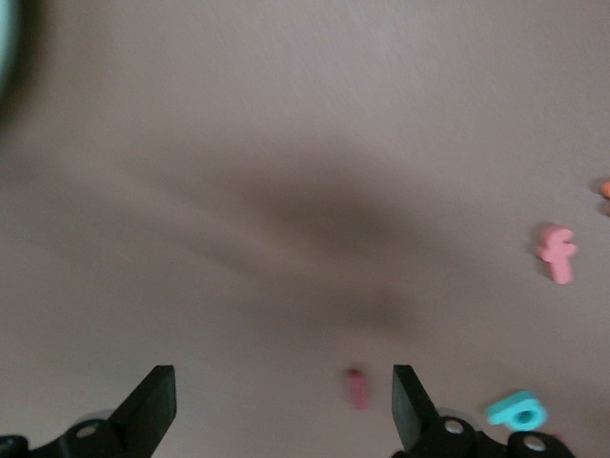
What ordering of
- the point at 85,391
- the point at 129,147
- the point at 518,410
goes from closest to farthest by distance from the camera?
the point at 129,147
the point at 518,410
the point at 85,391

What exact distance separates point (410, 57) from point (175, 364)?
23.8 centimetres

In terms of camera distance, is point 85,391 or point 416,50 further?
point 85,391

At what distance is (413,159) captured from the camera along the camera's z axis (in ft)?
0.652

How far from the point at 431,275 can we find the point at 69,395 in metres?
0.270

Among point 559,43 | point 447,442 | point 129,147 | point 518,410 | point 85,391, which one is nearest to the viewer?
point 447,442

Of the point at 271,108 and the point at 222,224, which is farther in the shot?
the point at 222,224

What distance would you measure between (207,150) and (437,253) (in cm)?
14.3

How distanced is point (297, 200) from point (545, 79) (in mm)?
140

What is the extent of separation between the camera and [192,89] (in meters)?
0.195

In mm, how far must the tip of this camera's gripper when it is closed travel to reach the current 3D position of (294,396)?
103

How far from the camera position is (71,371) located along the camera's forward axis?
261mm

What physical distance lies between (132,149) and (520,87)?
0.686 ft

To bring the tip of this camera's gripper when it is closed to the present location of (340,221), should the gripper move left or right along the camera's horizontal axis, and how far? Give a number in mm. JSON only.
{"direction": "right", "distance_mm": 29}

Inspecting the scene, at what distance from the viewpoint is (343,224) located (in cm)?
21.3

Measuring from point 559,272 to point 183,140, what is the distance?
0.223 meters

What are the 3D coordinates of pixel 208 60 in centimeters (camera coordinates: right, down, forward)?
(-5.2, -8.9, 19.0)

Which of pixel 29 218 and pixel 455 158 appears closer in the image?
pixel 455 158

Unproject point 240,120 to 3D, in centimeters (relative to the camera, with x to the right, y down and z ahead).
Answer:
(-3.6, -6.0, 19.8)

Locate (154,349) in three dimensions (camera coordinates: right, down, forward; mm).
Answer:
(-104, 79, 250)

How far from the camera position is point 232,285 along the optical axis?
9.07 inches

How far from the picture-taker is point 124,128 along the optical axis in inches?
8.01

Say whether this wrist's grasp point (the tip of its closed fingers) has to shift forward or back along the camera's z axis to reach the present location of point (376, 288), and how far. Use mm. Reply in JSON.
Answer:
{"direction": "forward", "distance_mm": 60}

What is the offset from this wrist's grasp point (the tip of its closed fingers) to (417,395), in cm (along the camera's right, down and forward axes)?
(4.7, -0.8, -4.2)

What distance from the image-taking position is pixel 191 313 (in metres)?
0.239

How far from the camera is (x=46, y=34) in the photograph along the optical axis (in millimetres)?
190

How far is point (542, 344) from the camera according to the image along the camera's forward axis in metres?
0.229
